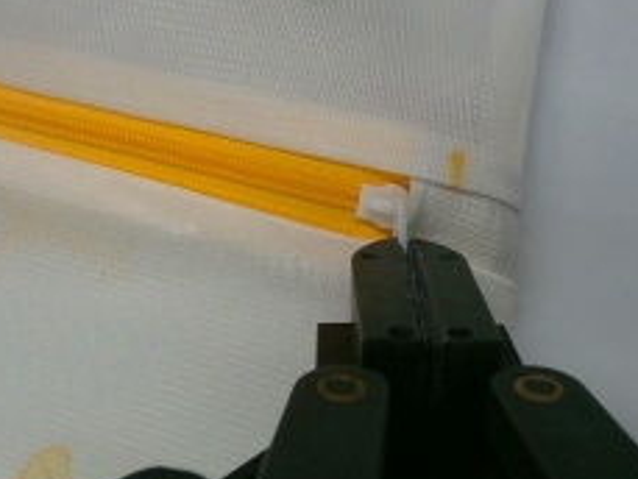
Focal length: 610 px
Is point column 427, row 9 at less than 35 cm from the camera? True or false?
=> True.
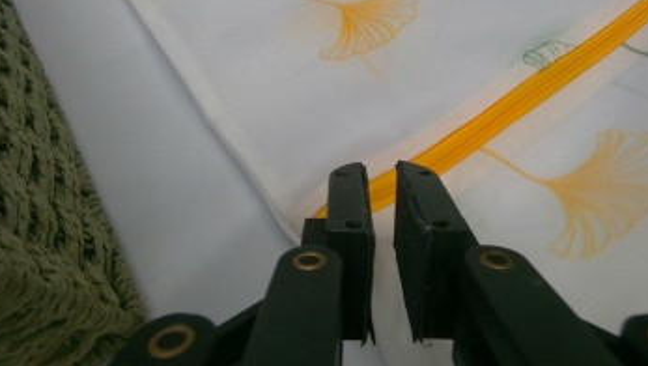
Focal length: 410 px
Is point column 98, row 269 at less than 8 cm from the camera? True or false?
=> False.
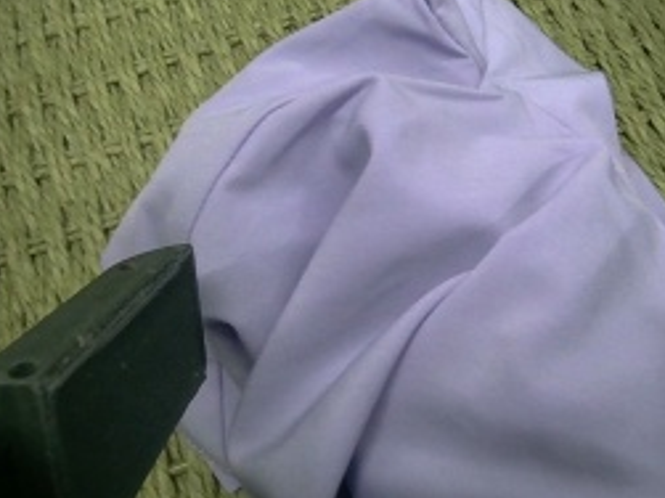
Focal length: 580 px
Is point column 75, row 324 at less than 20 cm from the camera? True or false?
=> True.
